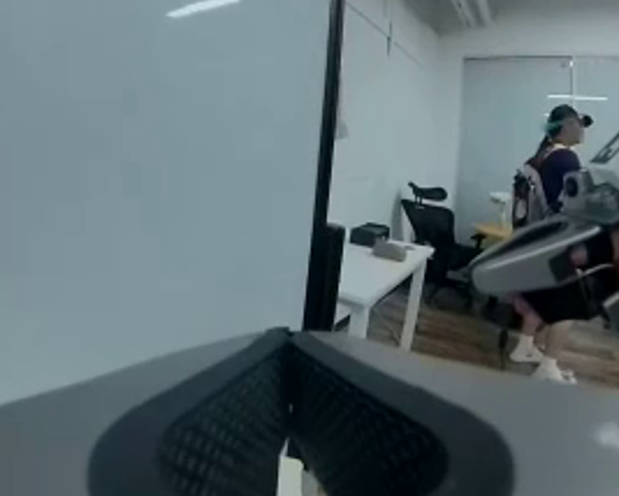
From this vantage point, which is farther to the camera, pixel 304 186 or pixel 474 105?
pixel 474 105

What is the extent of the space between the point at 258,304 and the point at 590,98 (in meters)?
3.782

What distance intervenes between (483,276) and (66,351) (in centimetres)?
28.1

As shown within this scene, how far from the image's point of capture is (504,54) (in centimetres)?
286.9

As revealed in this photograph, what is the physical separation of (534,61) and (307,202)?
3.697 metres

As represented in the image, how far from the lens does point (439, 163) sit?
132.77 inches

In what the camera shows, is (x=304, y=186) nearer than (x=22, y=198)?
No

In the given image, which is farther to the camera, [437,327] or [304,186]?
[437,327]

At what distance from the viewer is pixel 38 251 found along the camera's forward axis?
131 millimetres

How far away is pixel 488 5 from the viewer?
2.574m

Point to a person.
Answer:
(550, 179)

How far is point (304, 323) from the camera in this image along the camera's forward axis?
34.7 cm

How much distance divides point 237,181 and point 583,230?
0.256 m

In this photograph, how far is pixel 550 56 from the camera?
8.801 feet

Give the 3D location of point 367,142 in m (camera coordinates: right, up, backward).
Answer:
(0.400, 0.696, -2.269)

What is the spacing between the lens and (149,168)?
0.548 ft

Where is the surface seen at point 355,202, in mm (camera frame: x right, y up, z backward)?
(310, 292, -2311)

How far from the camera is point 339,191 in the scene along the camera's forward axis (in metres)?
2.115
